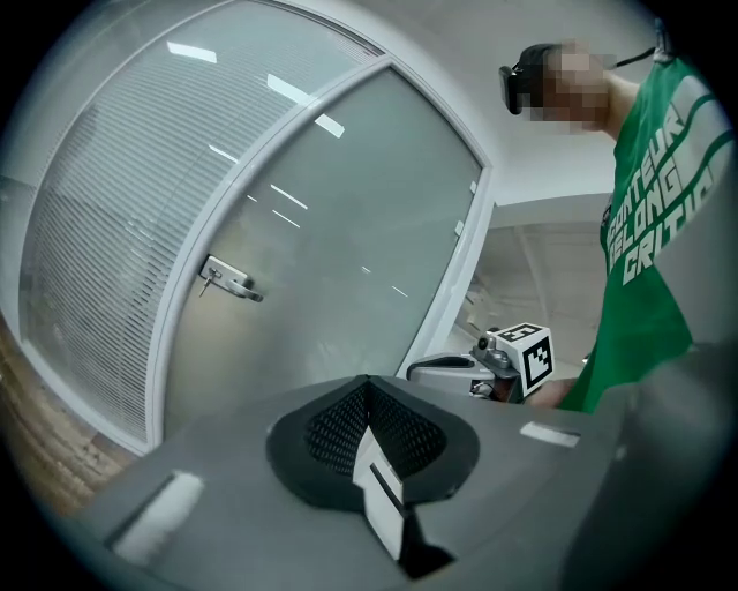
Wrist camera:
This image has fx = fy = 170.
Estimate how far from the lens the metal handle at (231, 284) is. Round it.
That's 0.44 m.
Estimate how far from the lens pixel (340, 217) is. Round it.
That's 0.58 m.
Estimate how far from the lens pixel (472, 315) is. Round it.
That's 3.53 m.
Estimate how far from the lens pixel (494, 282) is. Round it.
That's 3.85 m.
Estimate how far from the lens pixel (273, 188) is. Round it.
That's 0.47 m.
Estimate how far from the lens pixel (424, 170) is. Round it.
That's 0.70 m.
